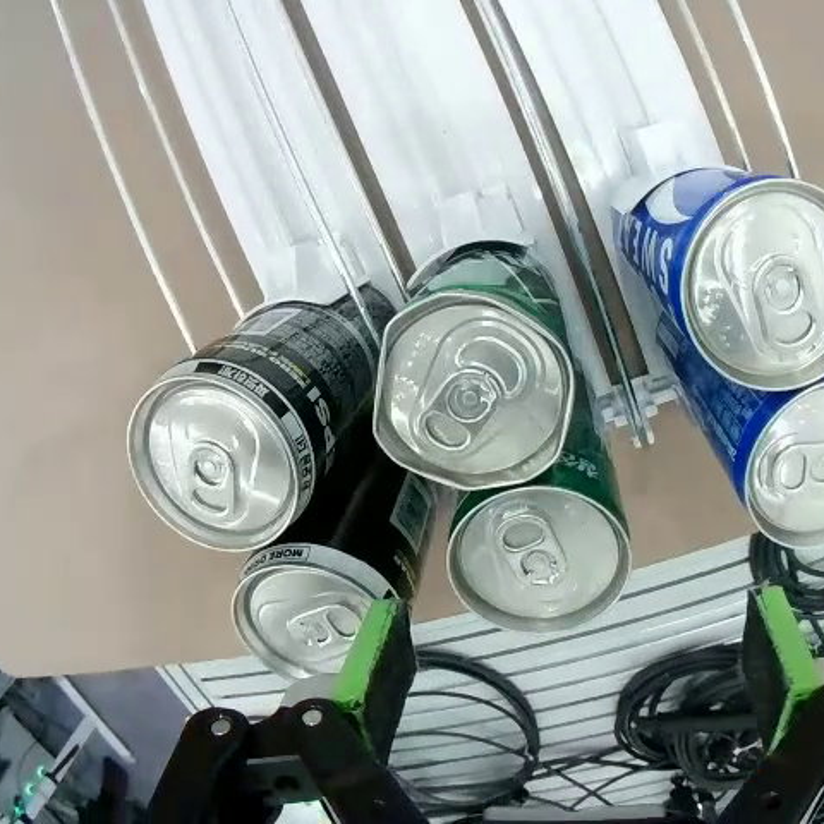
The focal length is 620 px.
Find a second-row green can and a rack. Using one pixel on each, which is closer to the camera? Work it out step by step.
Second-row green can: at (476, 369), depth ≈ 14.6 cm
Rack: at (381, 133), depth ≈ 25.0 cm
Comparison: 14.6 < 25.0
Answer: second-row green can
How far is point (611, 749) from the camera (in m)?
0.596
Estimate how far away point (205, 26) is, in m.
0.233
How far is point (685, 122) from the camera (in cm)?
23.6
